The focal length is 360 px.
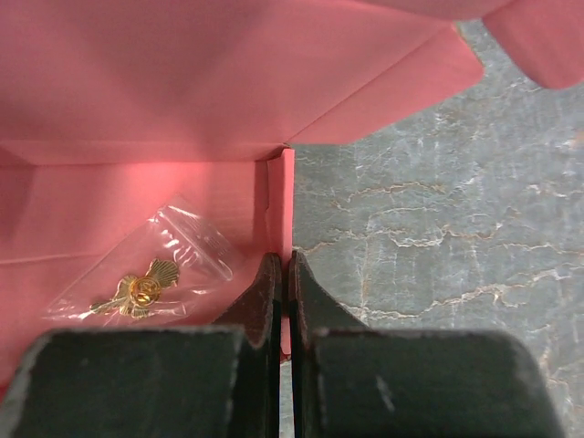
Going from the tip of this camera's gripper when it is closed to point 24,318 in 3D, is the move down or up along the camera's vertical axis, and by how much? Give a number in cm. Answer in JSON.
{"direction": "down", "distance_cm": 1.9}

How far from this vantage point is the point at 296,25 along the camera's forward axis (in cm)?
6.0

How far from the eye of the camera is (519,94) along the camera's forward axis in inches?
8.99

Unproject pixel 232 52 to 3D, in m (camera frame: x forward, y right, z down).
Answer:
(0.067, -0.011, -0.032)

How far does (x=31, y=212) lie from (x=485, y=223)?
234mm

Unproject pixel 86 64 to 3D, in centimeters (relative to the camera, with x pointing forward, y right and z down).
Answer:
(6.8, -3.9, -3.0)

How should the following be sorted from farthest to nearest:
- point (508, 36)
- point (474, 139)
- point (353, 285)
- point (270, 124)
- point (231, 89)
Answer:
point (474, 139) > point (353, 285) > point (270, 124) > point (231, 89) > point (508, 36)

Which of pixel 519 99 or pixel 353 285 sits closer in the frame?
pixel 353 285

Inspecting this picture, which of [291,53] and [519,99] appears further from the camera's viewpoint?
[519,99]

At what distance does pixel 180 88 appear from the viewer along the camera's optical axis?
8.0cm

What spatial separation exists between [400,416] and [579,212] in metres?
0.311

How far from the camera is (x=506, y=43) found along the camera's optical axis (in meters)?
0.063

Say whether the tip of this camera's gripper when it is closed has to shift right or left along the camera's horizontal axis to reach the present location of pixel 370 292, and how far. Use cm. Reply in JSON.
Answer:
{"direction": "right", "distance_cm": 4.4}

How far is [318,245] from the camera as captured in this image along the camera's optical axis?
17.2 cm

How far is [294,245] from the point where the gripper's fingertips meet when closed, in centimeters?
1.9

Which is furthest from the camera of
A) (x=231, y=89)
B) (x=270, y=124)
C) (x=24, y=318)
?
(x=24, y=318)

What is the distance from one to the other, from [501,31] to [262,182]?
4.19 inches

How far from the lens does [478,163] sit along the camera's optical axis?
0.215 m

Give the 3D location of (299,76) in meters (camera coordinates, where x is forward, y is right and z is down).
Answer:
(0.078, 0.002, -0.031)

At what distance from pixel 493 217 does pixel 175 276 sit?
0.192 m

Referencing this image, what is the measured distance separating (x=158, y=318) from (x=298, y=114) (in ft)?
0.324

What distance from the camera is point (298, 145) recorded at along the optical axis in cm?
16.6

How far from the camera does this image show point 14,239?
127 millimetres

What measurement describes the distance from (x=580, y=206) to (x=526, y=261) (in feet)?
0.235

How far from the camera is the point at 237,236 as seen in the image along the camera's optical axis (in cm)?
15.4

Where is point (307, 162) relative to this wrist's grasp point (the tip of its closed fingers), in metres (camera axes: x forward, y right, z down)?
(0.018, 0.010, -0.045)
